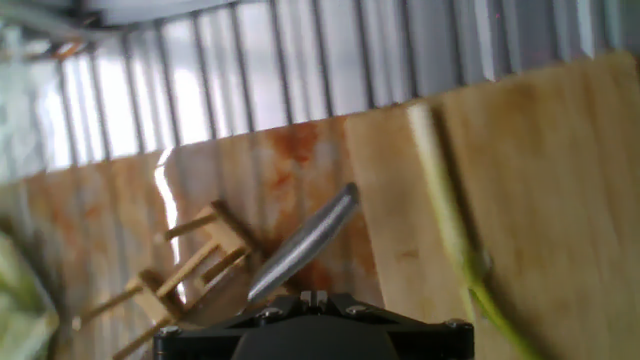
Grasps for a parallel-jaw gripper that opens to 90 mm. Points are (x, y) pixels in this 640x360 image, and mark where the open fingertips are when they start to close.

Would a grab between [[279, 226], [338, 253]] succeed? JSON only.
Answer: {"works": true}

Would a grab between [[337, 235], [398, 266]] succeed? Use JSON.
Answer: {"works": false, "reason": "finger_hits_object"}

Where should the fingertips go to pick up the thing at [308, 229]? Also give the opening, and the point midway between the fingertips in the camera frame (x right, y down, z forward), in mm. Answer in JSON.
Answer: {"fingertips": [[289, 220], [327, 261]], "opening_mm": 46, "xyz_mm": [-12, 53, 371]}

